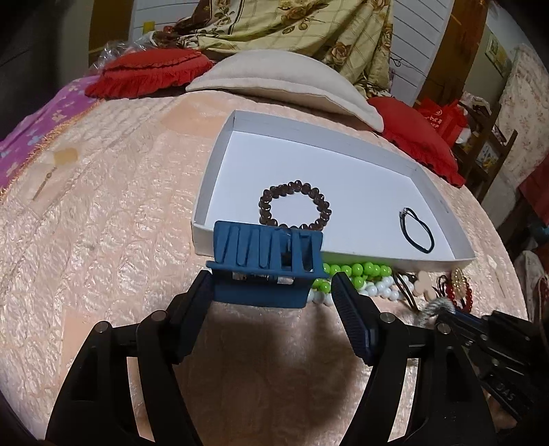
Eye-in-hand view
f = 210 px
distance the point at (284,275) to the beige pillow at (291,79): 0.41 m.
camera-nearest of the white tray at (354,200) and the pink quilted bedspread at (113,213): The pink quilted bedspread.
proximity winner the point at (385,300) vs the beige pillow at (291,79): The point at (385,300).
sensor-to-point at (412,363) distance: 0.12 m.
